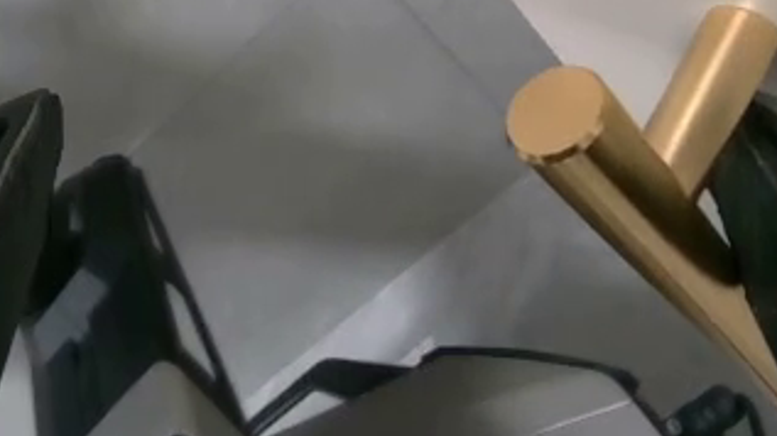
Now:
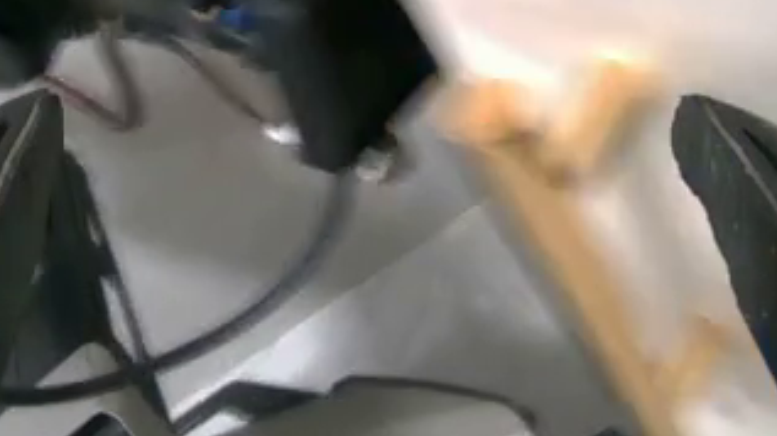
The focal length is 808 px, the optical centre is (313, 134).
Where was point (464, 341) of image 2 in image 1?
[558, 292]
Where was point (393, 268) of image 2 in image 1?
[478, 218]
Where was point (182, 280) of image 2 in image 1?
[263, 248]
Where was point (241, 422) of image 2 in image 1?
[333, 401]
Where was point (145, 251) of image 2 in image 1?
[223, 224]
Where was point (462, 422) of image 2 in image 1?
[559, 394]
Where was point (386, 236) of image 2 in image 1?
[468, 187]
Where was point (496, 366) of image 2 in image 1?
[594, 316]
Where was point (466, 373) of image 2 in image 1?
[563, 325]
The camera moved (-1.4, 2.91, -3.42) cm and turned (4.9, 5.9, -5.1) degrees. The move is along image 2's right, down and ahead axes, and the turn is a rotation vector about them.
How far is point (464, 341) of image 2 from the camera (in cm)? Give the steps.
Match in image 1: (558, 292)
Lens distortion: small
Without the rotation = (558, 292) rotated by (-4.9, -5.9, 5.1) degrees = (456, 378)
Shift in y = 378 - 341 = 37 px
Pixels from centre = 378 - 134 = 244 px
Depth = (focal length * move down - pixels from centre * move ahead) / shift = (808 * 2.91 - 244 * (-3.42)) / 37 = (2351.28 - (-834.48)) / 37 = 3185.76 / 37 = 86.1 cm
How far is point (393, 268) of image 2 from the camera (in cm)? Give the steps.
Match in image 1: (478, 218)
Lens distortion: small
Without the rotation = (478, 218) rotated by (-4.9, -5.9, 5.1) degrees = (383, 298)
Shift in y = 298 - 268 = 30 px
Pixels from centre = 298 - 134 = 164 px
Depth = (focal length * move down - pixels from centre * move ahead) / shift = (808 * 2.91 - 164 * (-3.42)) / 30 = (2351.28 - (-560.88)) / 30 = 2912.16 / 30 = 97.1 cm
